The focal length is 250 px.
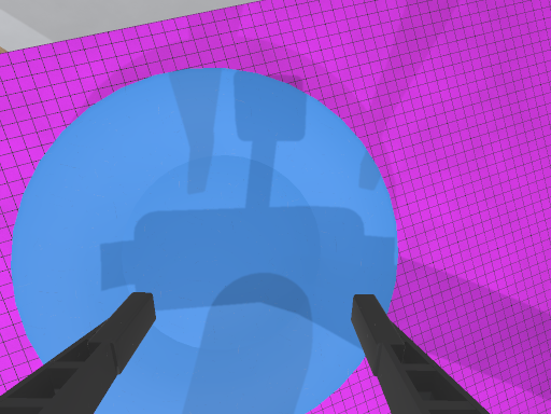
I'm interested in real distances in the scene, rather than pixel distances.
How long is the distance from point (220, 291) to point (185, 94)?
5.19 inches

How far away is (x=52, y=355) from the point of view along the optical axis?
14.7 cm

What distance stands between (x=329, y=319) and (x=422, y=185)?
0.127 metres

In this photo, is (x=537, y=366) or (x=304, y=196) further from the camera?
(x=537, y=366)

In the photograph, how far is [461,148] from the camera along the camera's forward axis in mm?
206

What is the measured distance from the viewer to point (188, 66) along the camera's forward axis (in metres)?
0.173

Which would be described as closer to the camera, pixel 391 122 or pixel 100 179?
pixel 100 179

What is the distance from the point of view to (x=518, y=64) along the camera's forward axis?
211mm

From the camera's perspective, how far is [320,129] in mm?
170

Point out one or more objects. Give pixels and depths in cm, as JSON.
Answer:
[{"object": "plate", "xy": [210, 240], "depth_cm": 17.5}]

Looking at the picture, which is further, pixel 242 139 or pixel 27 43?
pixel 27 43

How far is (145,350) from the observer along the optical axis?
0.166 metres

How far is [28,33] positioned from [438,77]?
2.622 feet

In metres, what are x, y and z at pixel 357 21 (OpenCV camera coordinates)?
(0.062, -0.140, 0.190)

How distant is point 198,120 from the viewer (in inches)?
6.45

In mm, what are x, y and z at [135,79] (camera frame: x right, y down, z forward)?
(-94, -85, 169)

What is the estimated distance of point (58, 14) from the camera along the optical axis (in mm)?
525

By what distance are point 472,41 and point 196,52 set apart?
21.9 cm
